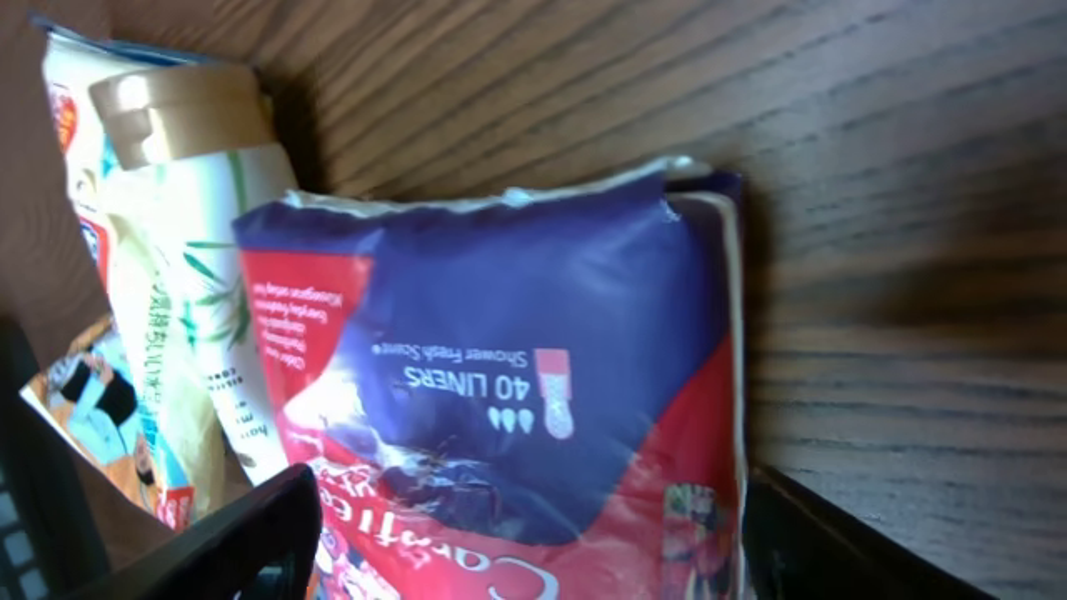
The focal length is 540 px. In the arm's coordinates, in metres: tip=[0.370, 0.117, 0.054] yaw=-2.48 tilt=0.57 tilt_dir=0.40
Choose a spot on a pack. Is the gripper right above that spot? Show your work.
Pack: at (499, 384)
Going straight down, the gripper lands at: (543, 480)
Offset right in the image ≈ -0.009 m
Offset up in the image ≈ 0.017 m
Image right, in the arm's axes = (cos(yaw), sin(yaw)) = (cos(-2.48), sin(-2.48)) = (-0.789, -0.614)
Image up, in the arm's axes = (-sin(yaw), cos(yaw)) = (0.614, -0.789)
Move = offset right * image right + offset up * image up = -0.009 * (-0.789, -0.614) + 0.017 * (0.614, -0.789) = (0.018, -0.008) m
Goal = tip + move = (0.370, 0.117) + (0.018, -0.008) = (0.388, 0.109) m
Distance to move = sqrt(0.018^2 + (-0.008)^2) = 0.01970 m
Lined up (within 0.02 m)? 0.01970 < 0.02, so yes
